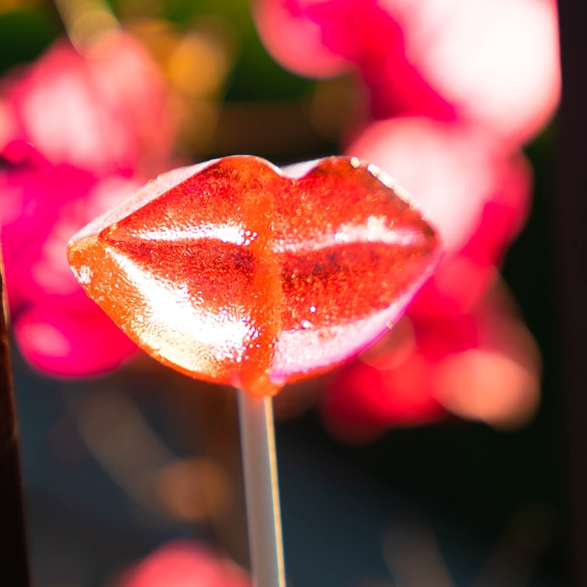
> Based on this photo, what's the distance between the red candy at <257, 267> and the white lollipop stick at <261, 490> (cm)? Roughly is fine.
3 cm
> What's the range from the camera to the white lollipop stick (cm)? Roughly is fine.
13 cm
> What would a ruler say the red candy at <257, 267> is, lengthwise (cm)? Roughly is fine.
4 cm
